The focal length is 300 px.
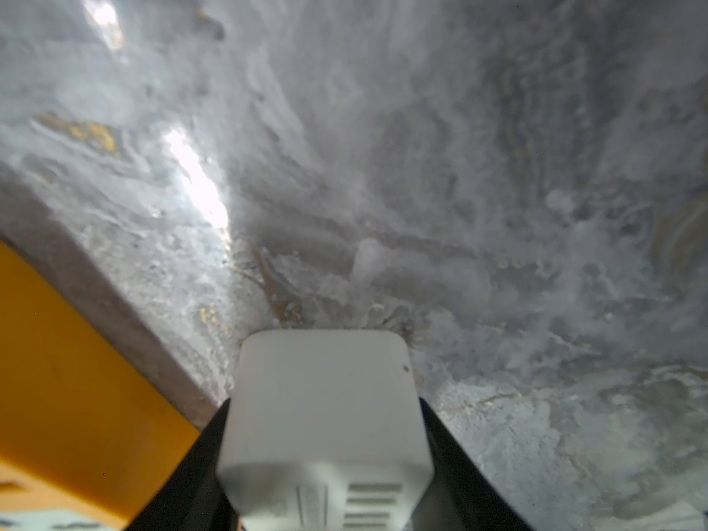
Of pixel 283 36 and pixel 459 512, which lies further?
pixel 459 512

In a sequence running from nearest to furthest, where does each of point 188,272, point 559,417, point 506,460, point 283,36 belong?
point 283,36 → point 188,272 → point 559,417 → point 506,460

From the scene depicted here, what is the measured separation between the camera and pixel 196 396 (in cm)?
9.3

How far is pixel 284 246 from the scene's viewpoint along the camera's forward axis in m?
0.06

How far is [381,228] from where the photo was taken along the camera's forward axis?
6.2 centimetres

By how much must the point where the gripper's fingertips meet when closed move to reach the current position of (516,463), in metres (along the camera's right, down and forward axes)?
(0.075, 0.030, 0.036)

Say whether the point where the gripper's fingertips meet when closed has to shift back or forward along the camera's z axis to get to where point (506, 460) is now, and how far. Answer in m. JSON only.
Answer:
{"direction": "forward", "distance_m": 0.034}

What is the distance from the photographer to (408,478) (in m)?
0.07

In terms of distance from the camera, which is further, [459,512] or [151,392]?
[151,392]

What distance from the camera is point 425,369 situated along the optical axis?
90 mm

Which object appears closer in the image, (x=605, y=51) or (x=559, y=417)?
(x=605, y=51)

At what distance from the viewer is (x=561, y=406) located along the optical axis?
4.13 inches

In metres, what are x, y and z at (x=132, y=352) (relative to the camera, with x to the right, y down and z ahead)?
(-0.062, 0.023, 0.078)

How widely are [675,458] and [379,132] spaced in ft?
0.56

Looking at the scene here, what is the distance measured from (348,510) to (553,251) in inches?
2.95

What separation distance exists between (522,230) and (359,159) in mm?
37

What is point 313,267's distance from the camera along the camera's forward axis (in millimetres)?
66

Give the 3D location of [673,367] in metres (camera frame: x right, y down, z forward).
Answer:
(0.088, 0.026, 0.094)

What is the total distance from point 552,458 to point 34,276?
0.587 feet

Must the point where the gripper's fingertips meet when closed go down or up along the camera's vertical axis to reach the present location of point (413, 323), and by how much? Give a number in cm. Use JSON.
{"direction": "up", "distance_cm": 3.2}

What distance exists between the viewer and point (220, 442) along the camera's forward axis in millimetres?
78

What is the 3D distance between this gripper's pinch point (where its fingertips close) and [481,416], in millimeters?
53

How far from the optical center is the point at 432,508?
0.07 metres

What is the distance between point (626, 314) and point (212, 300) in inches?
3.97

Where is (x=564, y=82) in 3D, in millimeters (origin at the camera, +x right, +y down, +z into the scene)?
(32, -27, 48)

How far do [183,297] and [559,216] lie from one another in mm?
83

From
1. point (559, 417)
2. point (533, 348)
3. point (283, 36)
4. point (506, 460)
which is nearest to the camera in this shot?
point (283, 36)
